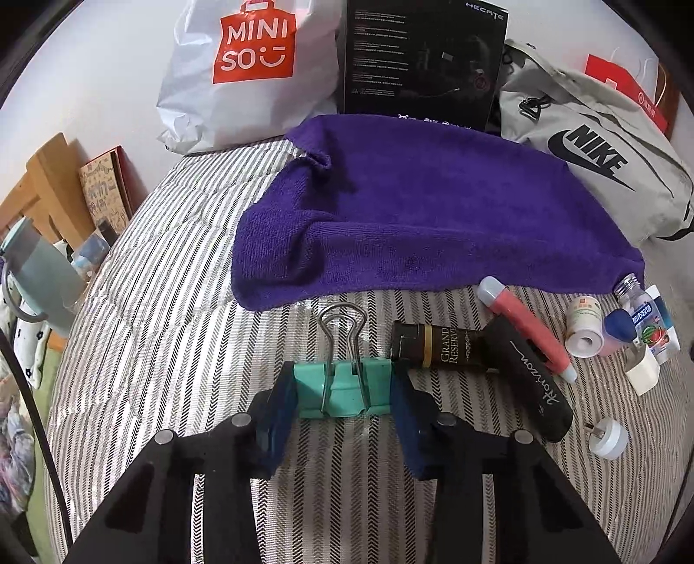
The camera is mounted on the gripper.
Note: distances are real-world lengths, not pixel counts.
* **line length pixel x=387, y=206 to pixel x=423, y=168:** 8.6 centimetres
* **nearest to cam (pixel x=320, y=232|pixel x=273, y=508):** pixel x=273, y=508
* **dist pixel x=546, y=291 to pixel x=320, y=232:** 16.5 centimetres
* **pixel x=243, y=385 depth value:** 12.1 centimetres
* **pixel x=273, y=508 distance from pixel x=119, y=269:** 21.4 centimetres
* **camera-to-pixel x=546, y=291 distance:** 15.3 centimetres
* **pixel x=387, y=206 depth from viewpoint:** 19.1 centimetres
